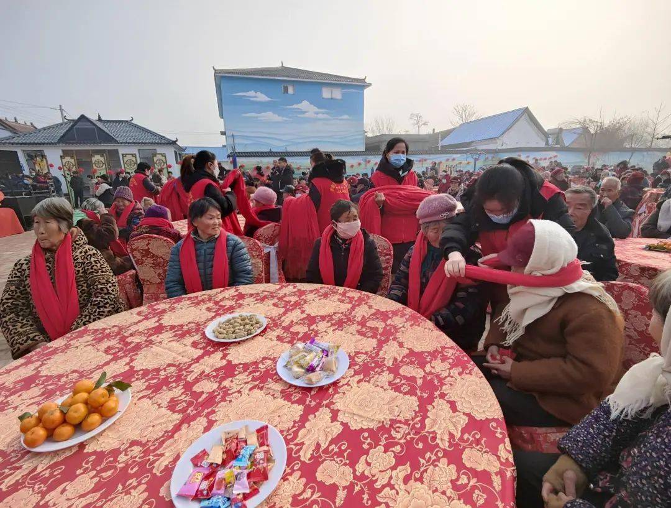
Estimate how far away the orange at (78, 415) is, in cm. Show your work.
Opposite edges: (65, 413), (88, 413)
Physical span: about 7.8 cm
Span in the image = 88 - 65 = 23 px
Focal length: about 300 px
Distance from the camera = focal length * physical span / span in the image = 300 * 7.8 / 23 = 101.7 cm
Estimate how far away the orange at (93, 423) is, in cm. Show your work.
Opposite edges: (82, 430), (100, 414)
Physical span: about 8.1 cm
Span in the image = sqrt((100 - 82)^2 + (430 - 414)^2) = 24 px
Distance from the camera = focal length * physical span / span in the image = 300 * 8.1 / 24 = 101.2 cm
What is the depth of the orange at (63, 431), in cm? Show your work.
Opposite edges: (53, 440), (73, 426)
Physical span: about 8.2 cm
Span in the image = sqrt((73 - 53)^2 + (440 - 426)^2) = 24 px
Distance from the camera = focal length * physical span / span in the image = 300 * 8.2 / 24 = 102.5 cm
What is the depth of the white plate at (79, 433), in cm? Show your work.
Opposite edges: (25, 449), (132, 398)
Physical span: about 39.3 cm
Span in the image = sqrt((132 - 25)^2 + (449 - 398)^2) = 119 px
Distance from the camera = focal length * physical span / span in the image = 300 * 39.3 / 119 = 99.1 cm
